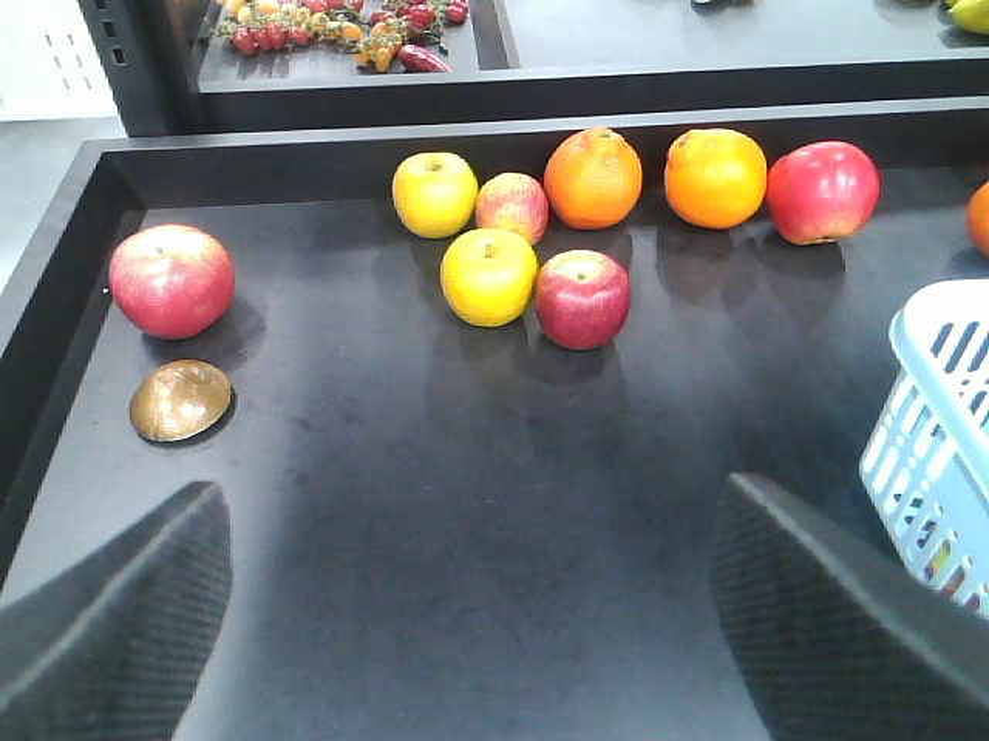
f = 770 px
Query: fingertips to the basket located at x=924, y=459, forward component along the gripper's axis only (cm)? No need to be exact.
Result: approx. 28cm
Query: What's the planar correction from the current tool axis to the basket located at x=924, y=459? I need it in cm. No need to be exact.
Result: 26cm right, 15cm down
